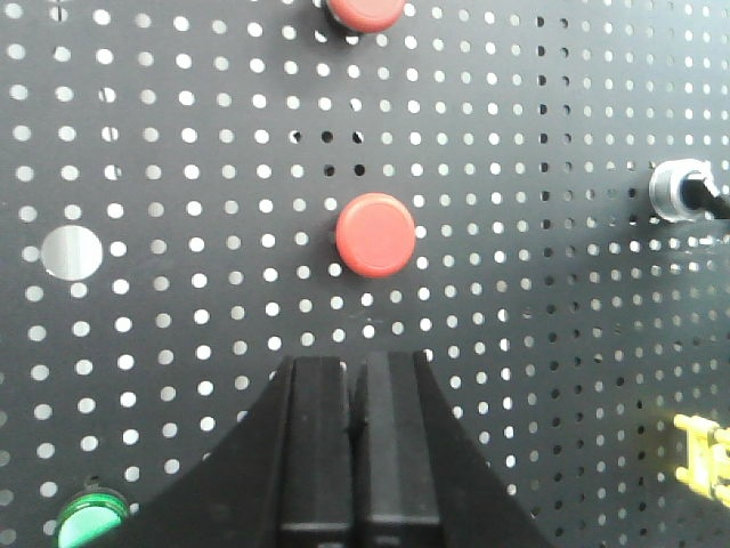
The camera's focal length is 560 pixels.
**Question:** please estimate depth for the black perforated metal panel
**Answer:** 24.8 centimeters

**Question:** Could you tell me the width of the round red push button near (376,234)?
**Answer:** 3.8 centimeters

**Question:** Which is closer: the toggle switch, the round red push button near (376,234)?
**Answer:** The round red push button

